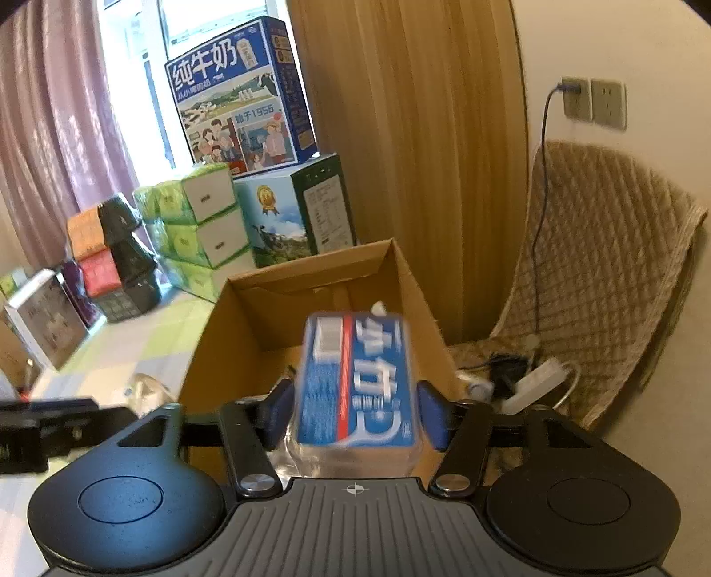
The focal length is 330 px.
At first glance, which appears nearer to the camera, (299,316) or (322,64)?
(299,316)

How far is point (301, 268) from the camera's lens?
38.9 cm

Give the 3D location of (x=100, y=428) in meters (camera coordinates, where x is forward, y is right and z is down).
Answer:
(0.112, -0.117, 0.056)

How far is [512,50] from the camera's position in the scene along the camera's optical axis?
52.5 centimetres

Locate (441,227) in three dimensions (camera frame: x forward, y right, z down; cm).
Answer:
(75.6, 20.5, -18.8)

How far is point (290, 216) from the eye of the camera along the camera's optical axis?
1.714 feet

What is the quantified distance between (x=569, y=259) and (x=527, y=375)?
265 mm

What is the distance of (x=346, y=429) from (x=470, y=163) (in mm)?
726

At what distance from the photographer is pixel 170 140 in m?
2.272

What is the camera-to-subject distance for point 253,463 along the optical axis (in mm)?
64

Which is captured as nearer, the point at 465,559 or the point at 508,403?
the point at 465,559

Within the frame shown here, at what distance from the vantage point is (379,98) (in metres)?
0.571

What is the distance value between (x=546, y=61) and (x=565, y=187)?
29.3 cm

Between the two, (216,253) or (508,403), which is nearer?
(216,253)

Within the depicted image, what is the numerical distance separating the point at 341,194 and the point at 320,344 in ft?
1.602

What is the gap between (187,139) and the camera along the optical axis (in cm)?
51.8

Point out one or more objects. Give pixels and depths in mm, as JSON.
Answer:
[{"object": "blue floss case", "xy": [355, 381], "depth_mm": 125}]

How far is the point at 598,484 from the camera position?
0.153 feet
